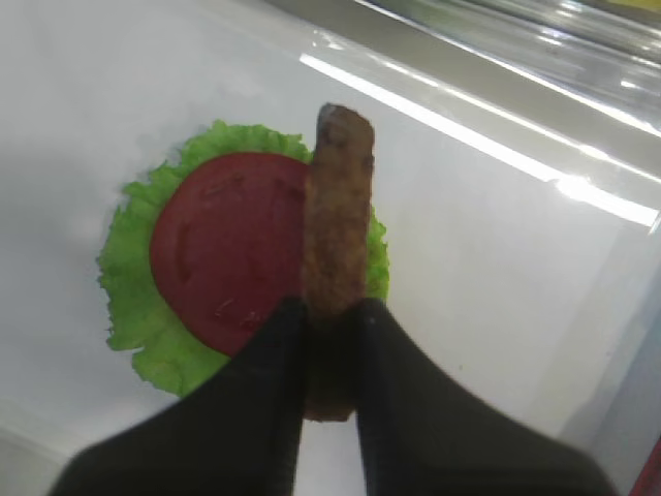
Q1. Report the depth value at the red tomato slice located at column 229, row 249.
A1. The camera sees the red tomato slice located at column 229, row 249 at a depth of 20.3 centimeters.

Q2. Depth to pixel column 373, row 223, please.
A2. The depth at pixel column 373, row 223 is 21.1 centimeters.

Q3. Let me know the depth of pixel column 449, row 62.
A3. The distance between the camera and pixel column 449, row 62 comes out to 21.8 centimeters.

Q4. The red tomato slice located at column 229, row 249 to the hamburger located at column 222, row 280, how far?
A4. The distance separating the red tomato slice located at column 229, row 249 and the hamburger located at column 222, row 280 is roughly 1.3 centimeters.

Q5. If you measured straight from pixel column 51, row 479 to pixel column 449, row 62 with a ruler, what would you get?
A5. Measured in 3D, the distance from pixel column 51, row 479 to pixel column 449, row 62 is 25.6 centimeters.

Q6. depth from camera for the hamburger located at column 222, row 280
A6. In this image, the depth of the hamburger located at column 222, row 280 is roughly 20.3 centimeters.

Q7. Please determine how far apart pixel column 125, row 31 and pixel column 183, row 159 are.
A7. Pixel column 183, row 159 lies at a distance from pixel column 125, row 31 of about 6.8 centimeters.

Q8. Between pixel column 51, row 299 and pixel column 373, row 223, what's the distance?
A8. The straight-line distance between pixel column 51, row 299 and pixel column 373, row 223 is 15.1 centimeters.

